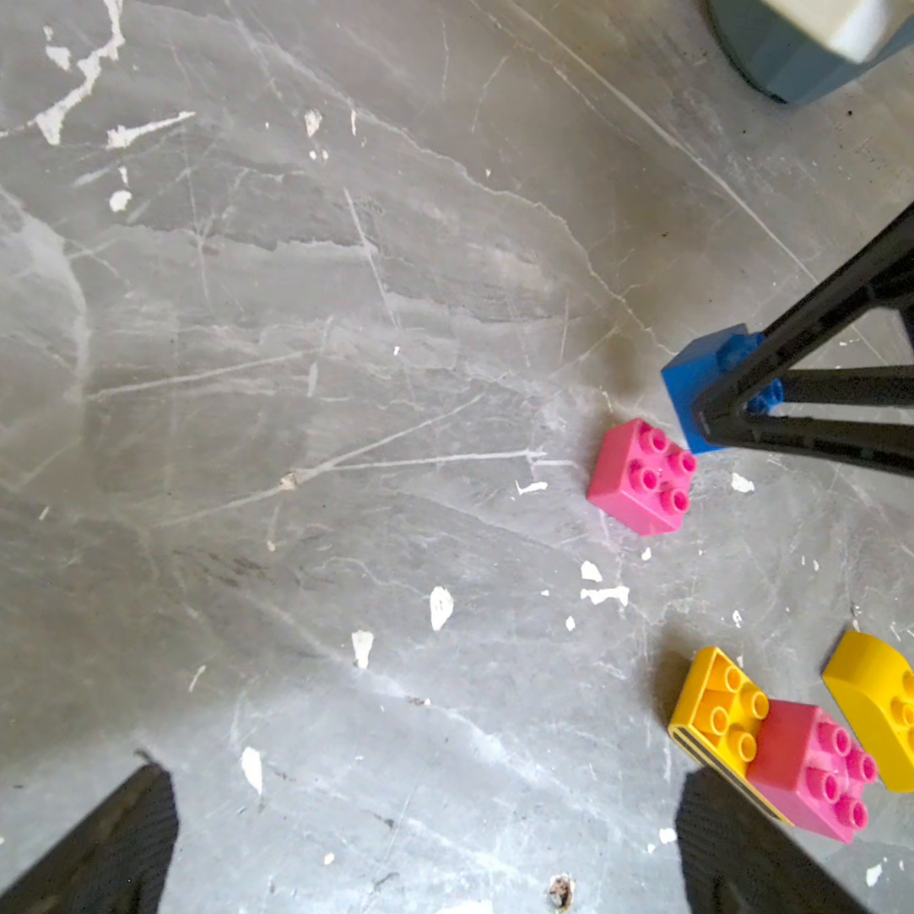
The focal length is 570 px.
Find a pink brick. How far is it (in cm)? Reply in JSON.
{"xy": [646, 470], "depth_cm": 21.1}
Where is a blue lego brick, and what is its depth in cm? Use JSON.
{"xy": [714, 354], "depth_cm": 19.7}
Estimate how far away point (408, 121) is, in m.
0.224
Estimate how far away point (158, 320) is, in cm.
16.9
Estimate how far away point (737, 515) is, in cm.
25.8
